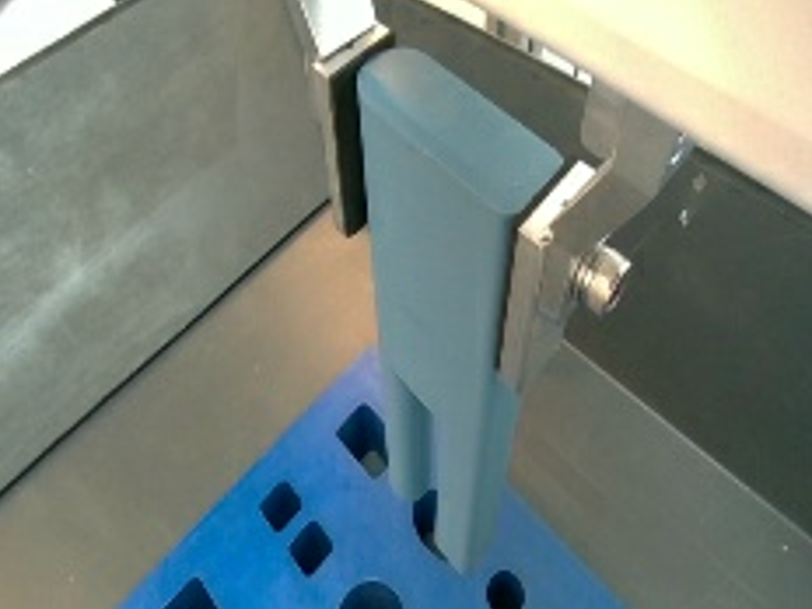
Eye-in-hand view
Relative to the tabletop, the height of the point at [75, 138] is 4.2 in.
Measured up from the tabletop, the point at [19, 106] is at 5.2 in.
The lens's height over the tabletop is 14.7 in.
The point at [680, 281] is 3.6 in above the tabletop.
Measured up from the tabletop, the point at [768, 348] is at 3.5 in.
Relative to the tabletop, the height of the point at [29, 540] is 0.0 in.
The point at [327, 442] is 2.0 in above the tabletop.
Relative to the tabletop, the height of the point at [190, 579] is 2.0 in.
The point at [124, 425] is 0.0 in above the tabletop.
